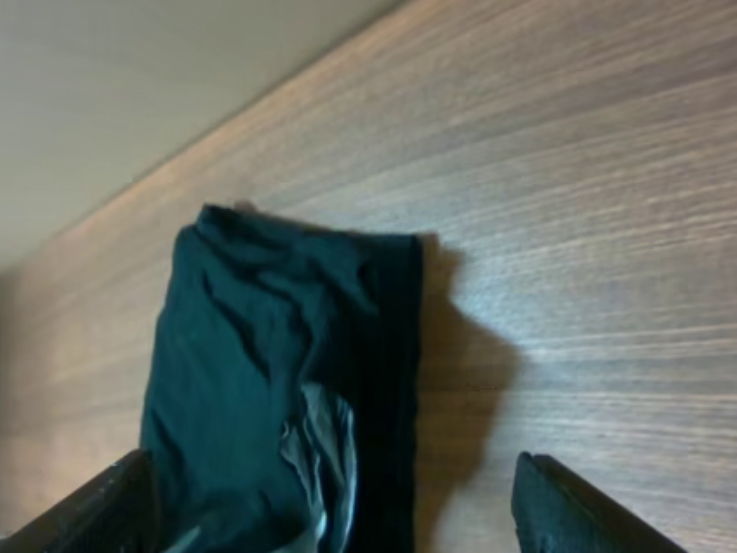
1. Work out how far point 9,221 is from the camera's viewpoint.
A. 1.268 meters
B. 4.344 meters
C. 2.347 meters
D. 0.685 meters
D
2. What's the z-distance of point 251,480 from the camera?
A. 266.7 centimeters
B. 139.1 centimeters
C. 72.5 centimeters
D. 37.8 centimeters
D
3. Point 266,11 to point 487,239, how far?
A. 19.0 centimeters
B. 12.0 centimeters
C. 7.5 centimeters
A
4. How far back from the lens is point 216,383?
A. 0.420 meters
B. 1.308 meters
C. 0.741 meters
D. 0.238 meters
A
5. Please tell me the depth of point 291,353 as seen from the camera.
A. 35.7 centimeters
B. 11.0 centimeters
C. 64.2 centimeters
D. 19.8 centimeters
A
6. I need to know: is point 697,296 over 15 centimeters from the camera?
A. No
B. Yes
B
